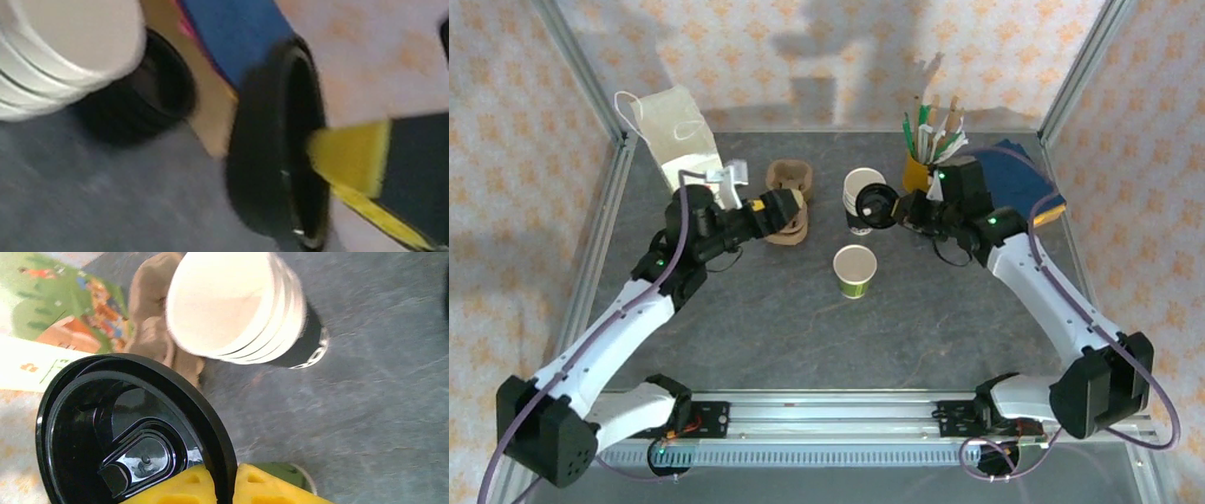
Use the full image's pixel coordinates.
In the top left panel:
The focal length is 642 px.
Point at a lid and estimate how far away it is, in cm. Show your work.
Pixel: (275, 147)
Edges: (268, 52), (281, 247)
Apparent span = √((281 − 268)² + (247 − 52)²) = 195 px
Actual span ≈ 7.2 cm
Distance = focal length × actual span ÷ apparent span = 642 × 7.2 ÷ 195 = 23.7 cm
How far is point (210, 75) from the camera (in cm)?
58.2
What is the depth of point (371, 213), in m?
0.285
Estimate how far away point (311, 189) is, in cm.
28.0
